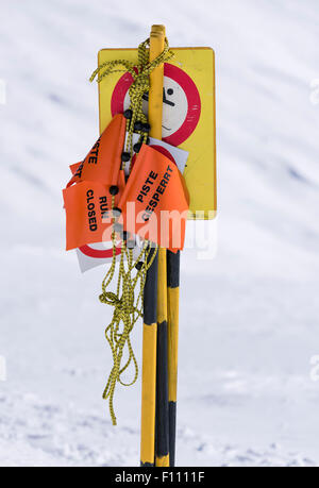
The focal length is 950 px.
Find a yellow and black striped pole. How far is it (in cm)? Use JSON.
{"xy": [153, 278], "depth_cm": 301.4}
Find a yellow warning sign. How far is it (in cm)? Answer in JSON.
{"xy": [177, 114], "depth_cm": 300.9}
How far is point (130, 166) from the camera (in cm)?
298.7
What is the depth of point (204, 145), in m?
3.026
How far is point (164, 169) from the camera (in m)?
2.935
